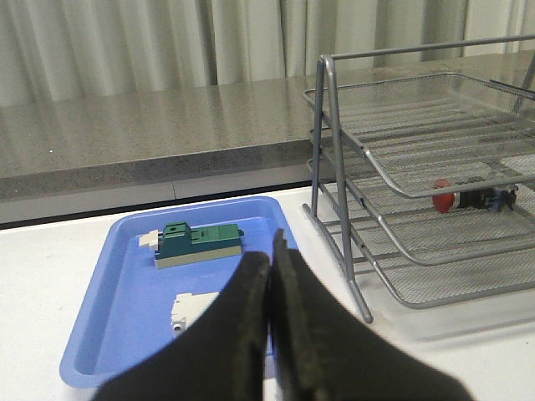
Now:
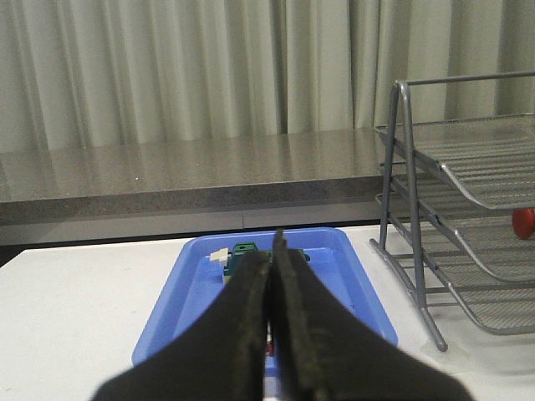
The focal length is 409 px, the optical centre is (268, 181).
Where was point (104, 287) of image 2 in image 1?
[26, 281]
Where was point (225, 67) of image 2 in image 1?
[142, 11]
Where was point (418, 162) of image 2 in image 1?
[344, 140]
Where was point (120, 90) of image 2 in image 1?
[23, 40]
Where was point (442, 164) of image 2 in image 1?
[366, 151]
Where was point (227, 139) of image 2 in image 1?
[153, 93]
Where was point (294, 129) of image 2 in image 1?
[225, 79]
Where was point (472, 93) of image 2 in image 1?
[399, 34]
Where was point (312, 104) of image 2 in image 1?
[242, 52]
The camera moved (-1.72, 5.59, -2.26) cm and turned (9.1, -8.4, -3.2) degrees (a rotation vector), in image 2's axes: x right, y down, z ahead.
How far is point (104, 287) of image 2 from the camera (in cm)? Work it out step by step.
In image 1: (26, 281)
Lens distortion: small
Without the rotation = (26, 281) rotated by (-9.1, 8.4, 3.2) degrees = (85, 331)
Shift in y = 331 - 287 = 44 px
Pixels from centre = 331 - 181 = 150 px
Depth = (focal length * move down - pixels from centre * move ahead) / shift = (409 * 5.59 - 150 * (-2.26)) / 44 = (2286.31 - (-339)) / 44 = 2625.31 / 44 = 59.7 cm
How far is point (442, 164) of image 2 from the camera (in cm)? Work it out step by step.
In image 1: (366, 151)
Lens distortion: small
Without the rotation = (366, 151) rotated by (-9.1, 8.4, 3.2) degrees = (432, 224)
Shift in y = 224 - 164 = 60 px
Pixels from centre = 224 - 181 = 43 px
Depth = (focal length * move down - pixels from centre * move ahead) / shift = (409 * 5.59 - 43 * (-2.26)) / 60 = (2286.31 - (-97.18)) / 60 = 2383.49 / 60 = 39.7 cm
